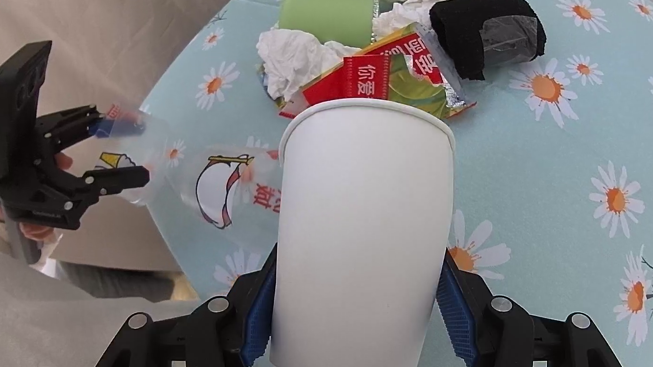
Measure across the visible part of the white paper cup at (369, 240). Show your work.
Actual size: about 5.5 cm
Edges: (278, 237), (445, 244)
Size in pixels = sqrt((445 - 278)^2 + (244 - 237)^2) = 167 px
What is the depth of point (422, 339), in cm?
9.0
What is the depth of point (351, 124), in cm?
8.2
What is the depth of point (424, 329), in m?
0.09
